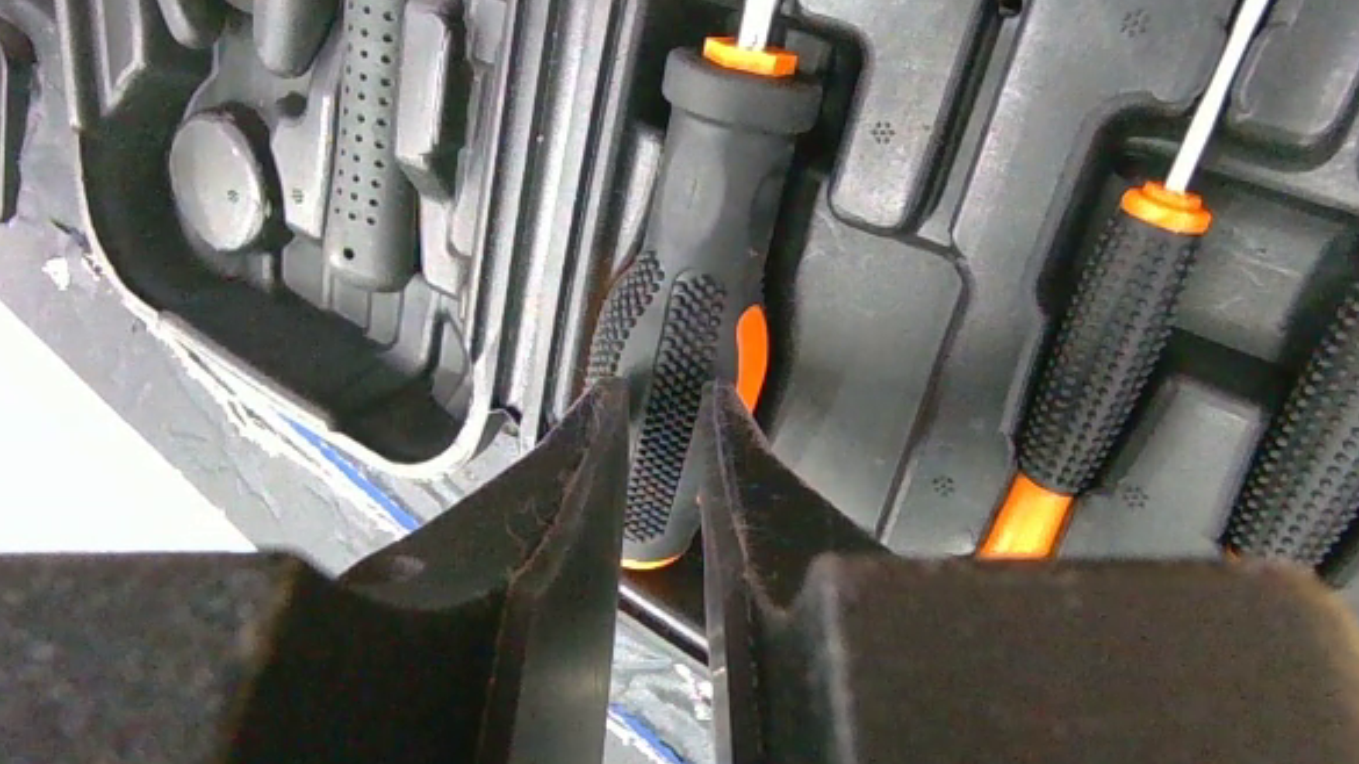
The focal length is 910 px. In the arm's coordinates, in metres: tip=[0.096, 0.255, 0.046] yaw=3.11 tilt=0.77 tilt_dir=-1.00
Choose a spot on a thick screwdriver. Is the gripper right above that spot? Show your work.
Thick screwdriver: at (1343, 426)
Spot straight below the gripper: (669, 403)
Gap right in the image ≈ 0.093 m
Gap up in the image ≈ 0.011 m (as if seen from straight overhead; perspective puts the point's pixel below the landing spot)
Image right, in the arm's axes = (cos(yaw), sin(yaw)) = (cos(3.11), sin(3.11)) = (-1.000, 0.032)
Image up, in the arm's axes = (-sin(yaw), cos(yaw)) = (-0.032, -1.000)
Move = gap right × image right + gap up × image up = 0.093 × (-1.000, 0.032) + 0.011 × (-0.032, -1.000) = (-0.093, -0.008) m
New position = tip + move = (0.096, 0.255) + (-0.093, -0.008) = (0.003, 0.247) m
Distance to move = √((-0.093)² + (-0.008)²) = 0.093 m
Lined up (within 0.02 m)? 0.093 ≥ 0.02, so no
